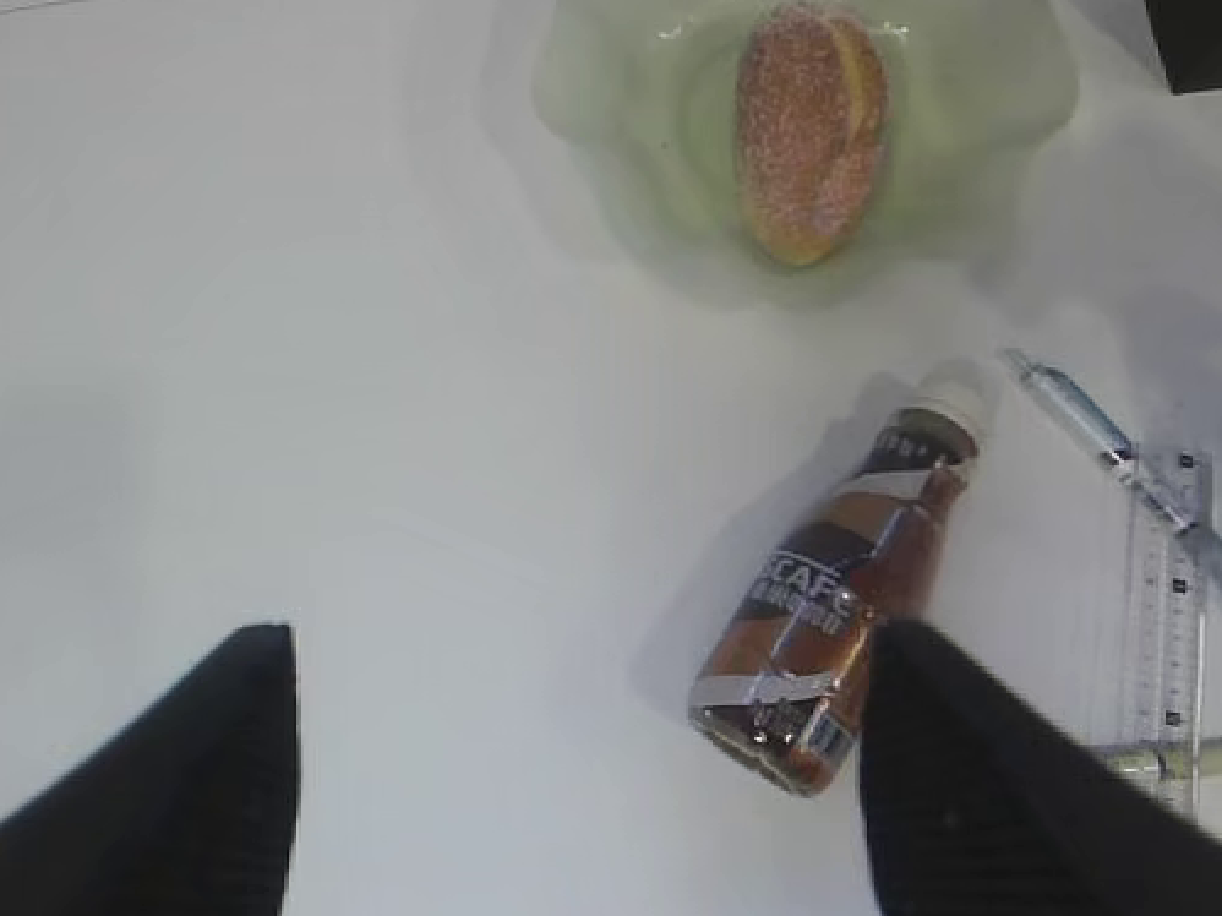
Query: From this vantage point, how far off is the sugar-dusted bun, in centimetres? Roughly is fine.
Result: 48 cm
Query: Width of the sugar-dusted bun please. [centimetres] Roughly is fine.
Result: 6 cm
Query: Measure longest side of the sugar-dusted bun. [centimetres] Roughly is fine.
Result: 10 cm
